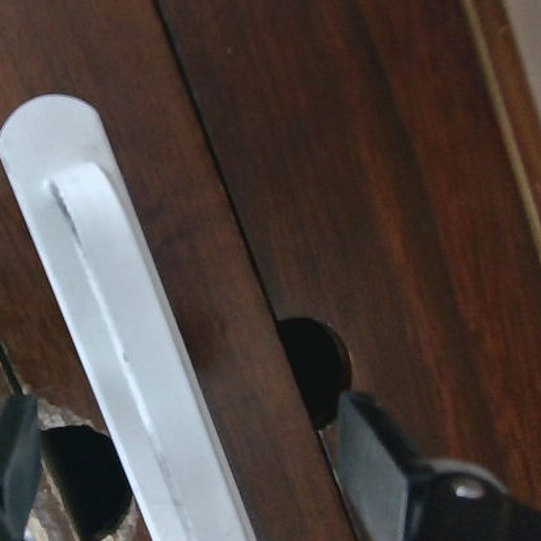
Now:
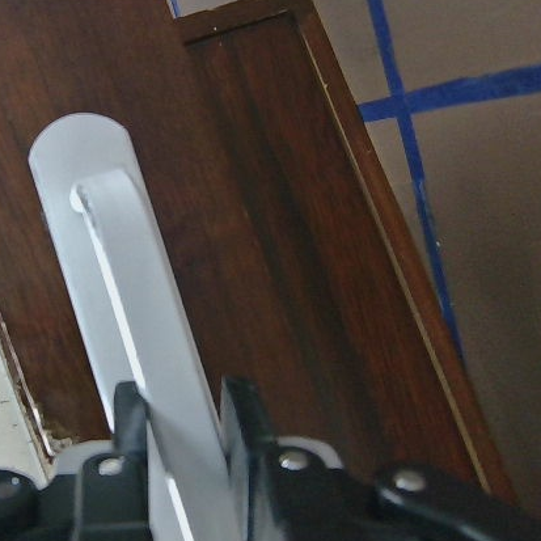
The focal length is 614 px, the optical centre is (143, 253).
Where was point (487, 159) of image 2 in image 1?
out of view
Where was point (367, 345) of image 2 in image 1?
[483, 317]
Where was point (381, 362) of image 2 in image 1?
[500, 340]
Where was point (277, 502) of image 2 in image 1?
on the gripper
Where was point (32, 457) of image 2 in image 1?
hidden
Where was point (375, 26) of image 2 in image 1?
out of view
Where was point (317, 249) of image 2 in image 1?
[424, 180]
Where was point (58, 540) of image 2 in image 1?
on the gripper
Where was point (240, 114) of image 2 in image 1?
out of view
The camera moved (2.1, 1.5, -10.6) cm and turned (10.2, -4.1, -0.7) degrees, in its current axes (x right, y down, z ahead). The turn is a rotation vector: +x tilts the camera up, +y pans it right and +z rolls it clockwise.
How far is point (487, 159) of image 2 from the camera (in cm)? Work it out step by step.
Same point in image 1: out of view, so can't triangulate
Depth ≈ 24.5 cm
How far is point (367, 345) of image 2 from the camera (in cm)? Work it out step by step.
Same point in image 1: (483, 317)
Lens distortion: small
Corrected for the turn = (483, 317) rotated by (-10.2, 4.1, 0.7) degrees = (556, 441)
Parallax in x = 556 - 367 = 189 px
Pixels from centre = 556 - 143 = 413 px
Depth = (focal length · move right - pixels from centre · move ahead) / parallax = (614 · 2.1 - 413 · (-10.6)) / 189 = (1289.4 - (-4377.8)) / 189 = 5667.2 / 189 = 30.0 cm
